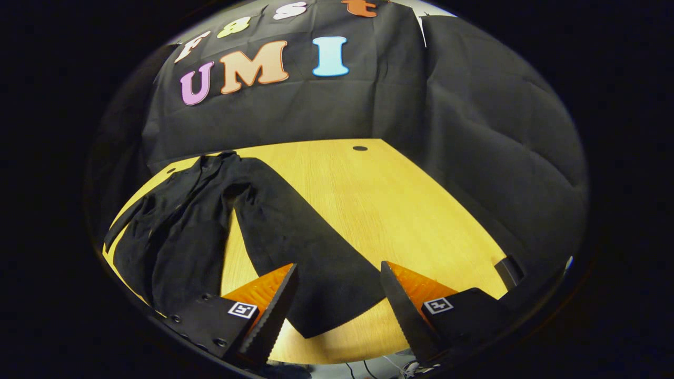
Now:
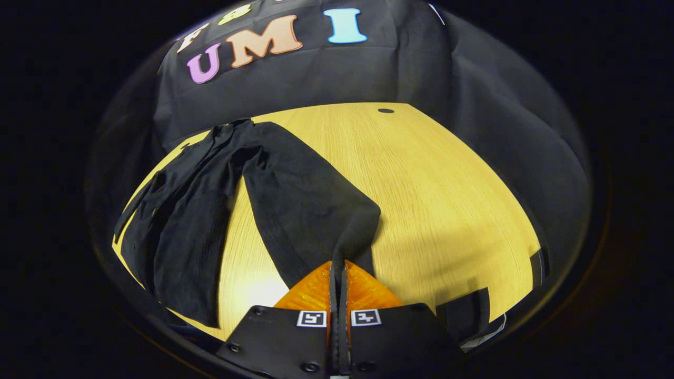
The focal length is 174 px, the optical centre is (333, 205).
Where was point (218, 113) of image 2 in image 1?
[204, 140]
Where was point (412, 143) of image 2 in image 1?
[381, 180]
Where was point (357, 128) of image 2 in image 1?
[333, 166]
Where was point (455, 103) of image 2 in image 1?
[425, 134]
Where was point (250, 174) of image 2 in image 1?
[241, 208]
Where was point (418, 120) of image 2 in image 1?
[388, 157]
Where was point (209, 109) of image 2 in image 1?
[195, 134]
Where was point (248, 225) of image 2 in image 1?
[242, 251]
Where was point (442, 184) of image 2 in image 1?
[405, 216]
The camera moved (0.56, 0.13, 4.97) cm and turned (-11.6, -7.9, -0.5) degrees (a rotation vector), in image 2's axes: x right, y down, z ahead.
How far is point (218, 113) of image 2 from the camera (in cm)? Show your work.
Same point in image 1: (204, 140)
Lens distortion: too large to triangulate
Depth ≈ 68.4 cm
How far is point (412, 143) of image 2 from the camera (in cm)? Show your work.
Same point in image 1: (381, 180)
Lens distortion: too large to triangulate
Depth ≈ 32.4 cm
